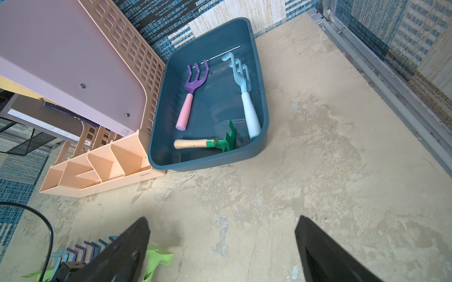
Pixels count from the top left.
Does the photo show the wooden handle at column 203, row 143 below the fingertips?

No.

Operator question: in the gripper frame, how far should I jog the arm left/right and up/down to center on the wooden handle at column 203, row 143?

In gripper coordinates, pointing the fingers straight at the wooden handle at column 203, row 143 calls for a shift of 47 millimeters to the left and 73 millimeters down.

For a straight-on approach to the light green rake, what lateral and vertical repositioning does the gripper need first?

In the wrist camera view, aligning the jaws with the light green rake takes a move of 111 millimeters to the left and 191 millimeters down.

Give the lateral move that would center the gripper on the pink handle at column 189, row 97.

For the fingers to line up with the pink handle at column 189, row 97, the hand should shift 96 millimeters to the left.

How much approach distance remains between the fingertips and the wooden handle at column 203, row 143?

In the gripper's forward direction, the gap from the tips to the wooden handle at column 203, row 143 measures 243 millimeters.

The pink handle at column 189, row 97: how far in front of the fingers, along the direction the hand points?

The forward distance from the fingertips along the gripper's axis to the pink handle at column 189, row 97 is 373 millimeters.

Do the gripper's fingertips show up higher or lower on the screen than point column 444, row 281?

The gripper's fingertips are higher in the camera image.

